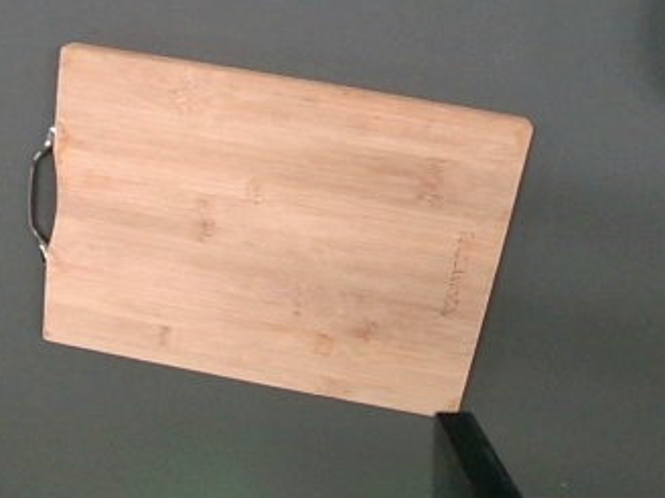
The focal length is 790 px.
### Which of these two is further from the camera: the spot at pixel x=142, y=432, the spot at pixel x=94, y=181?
the spot at pixel x=142, y=432

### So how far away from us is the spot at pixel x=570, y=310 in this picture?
~60.2cm

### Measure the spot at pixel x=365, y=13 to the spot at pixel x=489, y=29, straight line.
~8.3cm

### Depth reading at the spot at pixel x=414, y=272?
~58.3cm

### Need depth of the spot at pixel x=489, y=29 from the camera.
~52.7cm

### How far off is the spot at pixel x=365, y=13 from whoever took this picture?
~52.4cm

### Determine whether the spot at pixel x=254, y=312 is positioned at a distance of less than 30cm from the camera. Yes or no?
no

